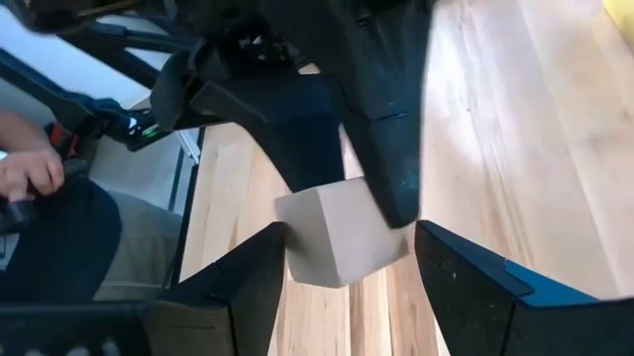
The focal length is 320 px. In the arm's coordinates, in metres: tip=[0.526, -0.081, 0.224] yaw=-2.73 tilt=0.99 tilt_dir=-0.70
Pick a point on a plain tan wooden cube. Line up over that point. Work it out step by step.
Plain tan wooden cube: pixel (344, 245)
Where the gripper would land: (353, 233)
Offset right in the picture ~ 0.002 m
Offset up in the picture ~ -0.006 m
Picture right, in the arm's axes = (cos(yaw), sin(yaw)) = (cos(-2.73), sin(-2.73)) = (-0.916, -0.400)
Picture up, in the arm's axes = (-sin(yaw), cos(yaw)) = (0.400, -0.916)
Move = offset right * picture right + offset up * picture up = 0.002 * (-0.916, -0.400) + (-0.006) * (0.400, -0.916) = (-0.004, 0.005) m
Goal = tip + move = (0.526, -0.081) + (-0.004, 0.005) = (0.522, -0.076) m
Distance to move = sqrt((-0.004)**2 + 0.005**2) = 0.006 m
Lined up before moving (within 0.02 m)? 0.006 < 0.02, so yes
